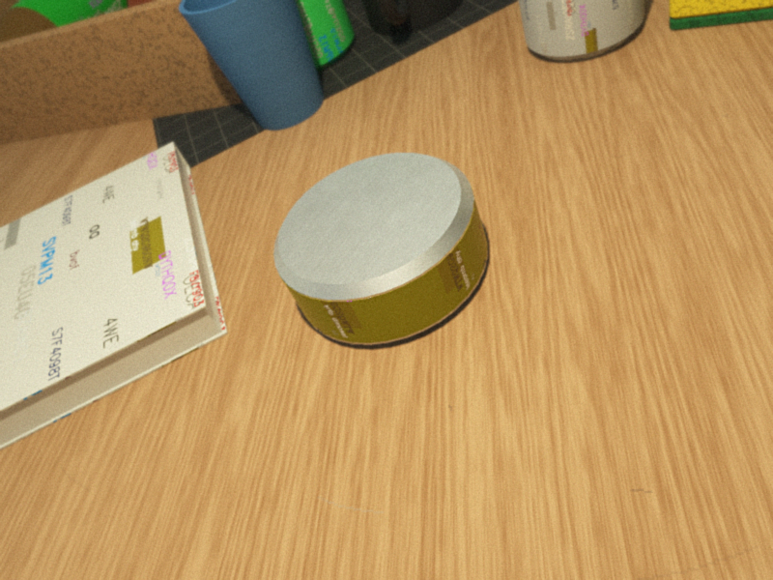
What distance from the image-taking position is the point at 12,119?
20.27 inches

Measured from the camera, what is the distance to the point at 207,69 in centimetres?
42.6

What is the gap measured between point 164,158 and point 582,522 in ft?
1.022

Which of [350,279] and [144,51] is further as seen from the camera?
[144,51]

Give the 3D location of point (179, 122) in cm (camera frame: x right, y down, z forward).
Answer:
(-15.2, -12.3, 45.3)

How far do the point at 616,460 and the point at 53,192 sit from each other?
417 mm

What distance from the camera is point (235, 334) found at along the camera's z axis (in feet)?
0.908

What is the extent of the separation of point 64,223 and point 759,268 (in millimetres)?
349

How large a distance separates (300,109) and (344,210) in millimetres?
159

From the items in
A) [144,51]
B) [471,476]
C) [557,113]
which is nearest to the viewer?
[471,476]

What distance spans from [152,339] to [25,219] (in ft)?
0.574

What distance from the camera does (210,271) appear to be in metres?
0.314

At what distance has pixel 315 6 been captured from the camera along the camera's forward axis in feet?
1.325

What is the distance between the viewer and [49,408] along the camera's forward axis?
0.892ft

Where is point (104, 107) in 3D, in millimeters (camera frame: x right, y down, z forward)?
(-218, -141, 478)

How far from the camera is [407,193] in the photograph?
247 mm

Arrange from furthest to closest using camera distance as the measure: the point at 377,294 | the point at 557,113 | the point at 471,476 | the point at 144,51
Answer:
the point at 144,51 > the point at 557,113 > the point at 377,294 > the point at 471,476

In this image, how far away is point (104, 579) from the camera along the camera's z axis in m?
0.213

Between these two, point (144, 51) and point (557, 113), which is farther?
point (144, 51)

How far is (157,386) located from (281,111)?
0.632 ft

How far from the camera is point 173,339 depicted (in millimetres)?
272

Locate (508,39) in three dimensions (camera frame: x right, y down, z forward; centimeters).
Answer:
(7.5, -15.4, 38.0)

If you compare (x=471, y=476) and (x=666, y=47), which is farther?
(x=666, y=47)
